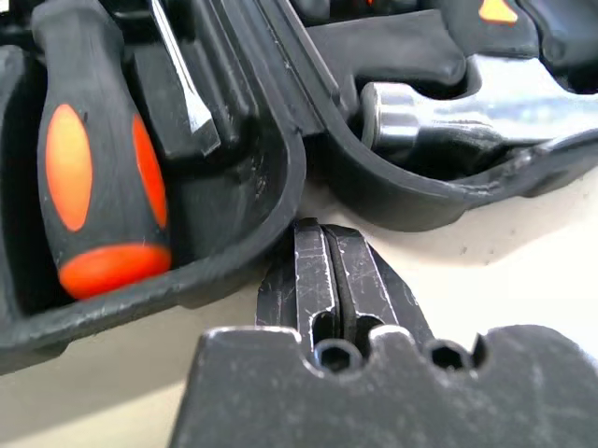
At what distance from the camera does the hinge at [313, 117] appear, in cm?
9.8 centimeters

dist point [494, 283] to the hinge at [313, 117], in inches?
2.8 inches

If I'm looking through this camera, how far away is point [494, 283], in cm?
10.6 centimeters

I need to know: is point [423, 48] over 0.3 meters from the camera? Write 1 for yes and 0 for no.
0

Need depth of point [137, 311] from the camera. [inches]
2.7 inches

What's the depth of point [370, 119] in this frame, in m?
0.108 meters

